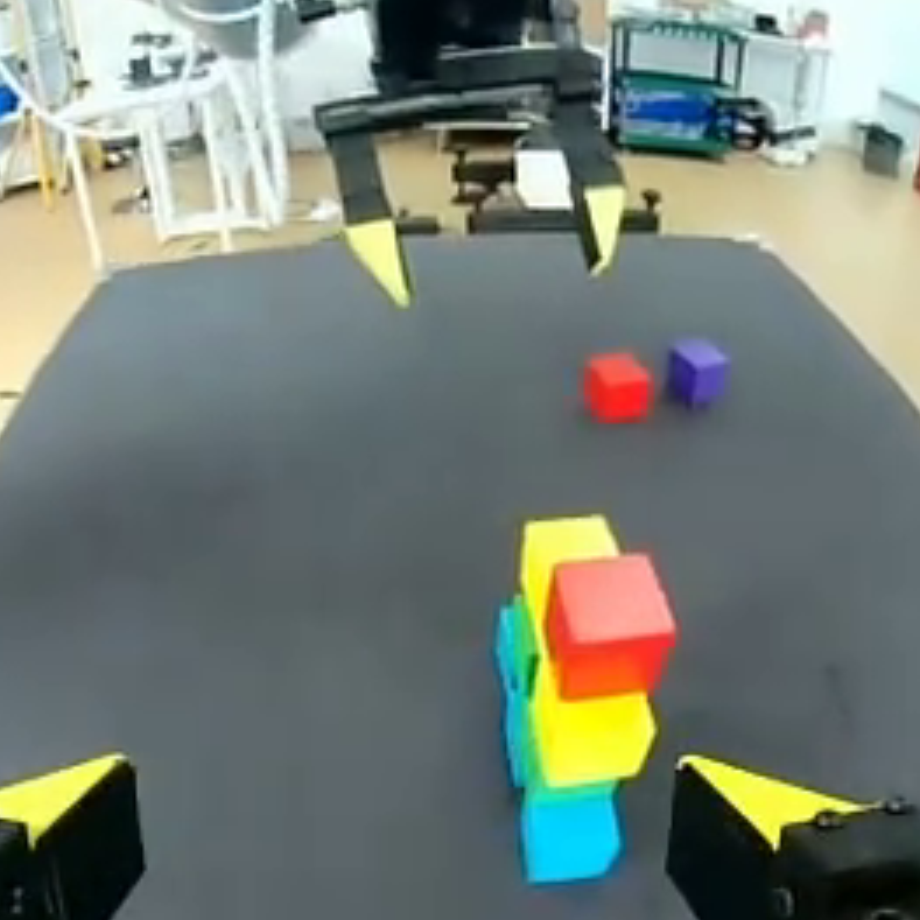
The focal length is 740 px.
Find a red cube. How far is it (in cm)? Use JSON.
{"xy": [606, 624], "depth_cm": 19.4}
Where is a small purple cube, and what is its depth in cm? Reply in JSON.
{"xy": [694, 369], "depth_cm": 45.8}
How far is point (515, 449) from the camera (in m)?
0.44
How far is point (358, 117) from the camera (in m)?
0.30
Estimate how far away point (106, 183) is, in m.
3.56
